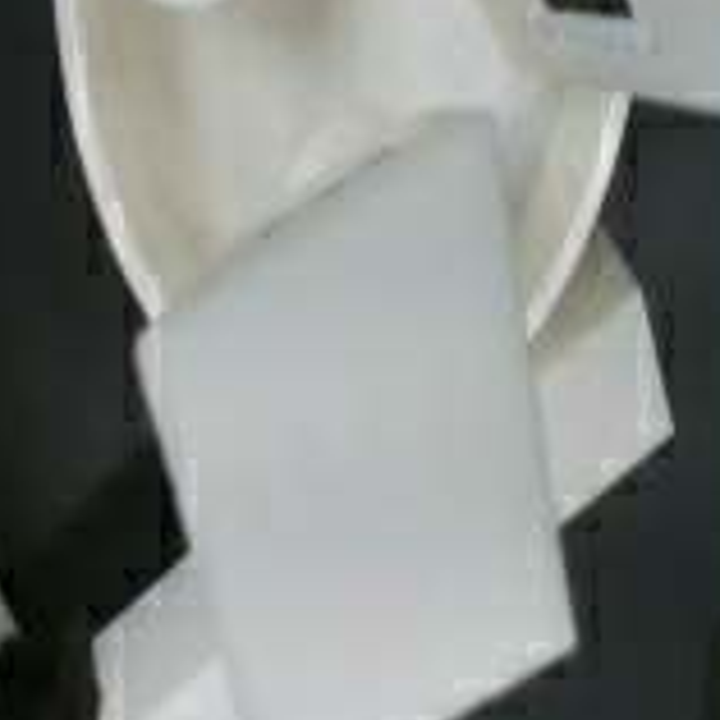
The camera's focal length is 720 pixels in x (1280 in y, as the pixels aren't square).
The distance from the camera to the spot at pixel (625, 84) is 4.0 in.
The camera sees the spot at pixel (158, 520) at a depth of 7.1 in.
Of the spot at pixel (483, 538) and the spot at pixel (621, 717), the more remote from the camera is the spot at pixel (621, 717).
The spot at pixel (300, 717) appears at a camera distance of 3.1 in.
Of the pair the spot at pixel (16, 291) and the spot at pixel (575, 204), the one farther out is the spot at pixel (16, 291).
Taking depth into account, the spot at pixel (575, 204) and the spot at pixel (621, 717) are 4.1 in apart.
